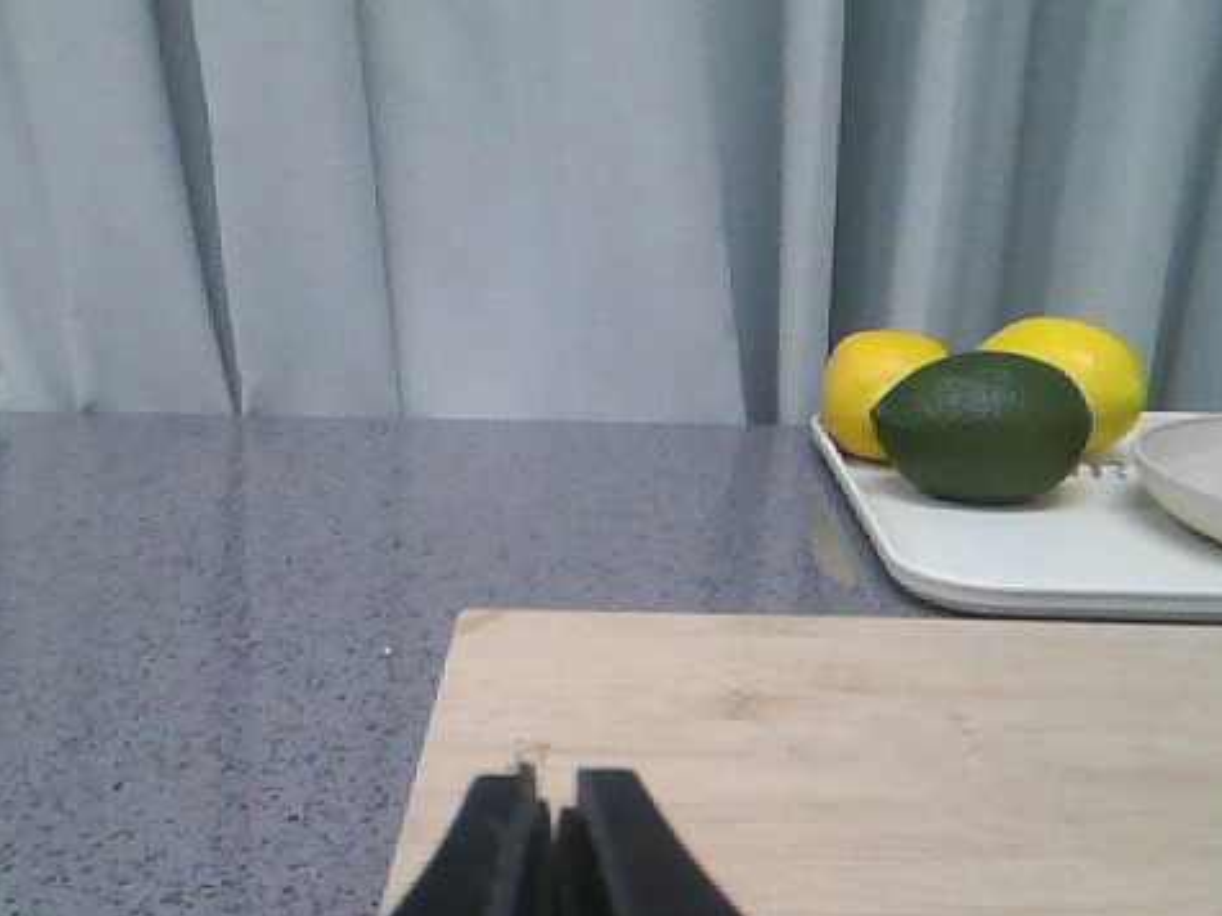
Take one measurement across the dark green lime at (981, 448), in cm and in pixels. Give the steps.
Physical span ~ 6.1 cm
Edges: (981, 353), (981, 500)
Apparent span = 500 - 353 = 147 px
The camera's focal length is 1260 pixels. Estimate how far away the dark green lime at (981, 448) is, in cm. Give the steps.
Distance = focal length * physical span / apparent span = 1260 * 6.1 / 147 = 52.3 cm
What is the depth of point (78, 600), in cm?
44.2
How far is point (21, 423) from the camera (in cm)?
67.5
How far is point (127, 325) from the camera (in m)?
0.68
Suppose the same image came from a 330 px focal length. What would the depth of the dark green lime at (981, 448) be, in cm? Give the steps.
Distance = focal length * physical span / apparent span = 330 * 6.1 / 147 = 13.7 cm
